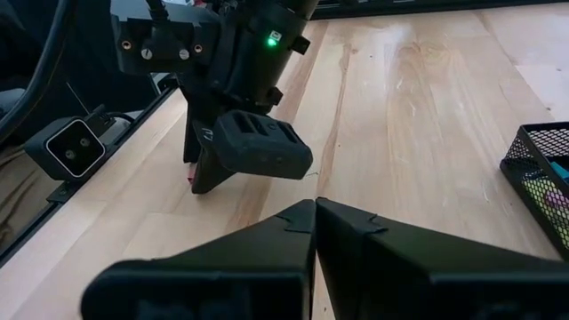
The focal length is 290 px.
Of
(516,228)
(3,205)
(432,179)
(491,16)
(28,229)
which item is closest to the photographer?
(516,228)

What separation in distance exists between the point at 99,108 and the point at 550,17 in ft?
1.97

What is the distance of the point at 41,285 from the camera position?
0.658 ft

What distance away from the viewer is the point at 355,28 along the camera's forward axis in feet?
1.56

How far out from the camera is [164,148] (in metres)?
0.30

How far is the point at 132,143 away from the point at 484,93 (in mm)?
378

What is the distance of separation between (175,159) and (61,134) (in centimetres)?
9.8

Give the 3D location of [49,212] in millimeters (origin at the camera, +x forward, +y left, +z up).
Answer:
(253, 211, -46)

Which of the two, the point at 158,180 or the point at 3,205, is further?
the point at 3,205

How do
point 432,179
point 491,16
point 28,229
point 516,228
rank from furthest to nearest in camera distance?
point 491,16 → point 28,229 → point 432,179 → point 516,228

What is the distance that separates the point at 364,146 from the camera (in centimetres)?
26.0

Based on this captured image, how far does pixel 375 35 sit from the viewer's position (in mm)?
441

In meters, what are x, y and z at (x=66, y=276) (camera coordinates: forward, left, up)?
(0.204, 0.158, -0.082)

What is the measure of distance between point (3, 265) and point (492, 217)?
359 millimetres

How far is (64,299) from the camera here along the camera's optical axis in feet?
0.63

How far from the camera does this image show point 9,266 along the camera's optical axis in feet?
0.71

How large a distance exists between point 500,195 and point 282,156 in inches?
6.30

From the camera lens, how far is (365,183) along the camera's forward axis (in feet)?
0.75

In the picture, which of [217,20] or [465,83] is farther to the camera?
[465,83]

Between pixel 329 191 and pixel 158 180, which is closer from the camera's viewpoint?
pixel 329 191

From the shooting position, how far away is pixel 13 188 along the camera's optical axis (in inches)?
21.30

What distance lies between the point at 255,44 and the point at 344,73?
0.679 ft

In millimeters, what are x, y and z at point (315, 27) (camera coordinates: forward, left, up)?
(505, -52, 237)
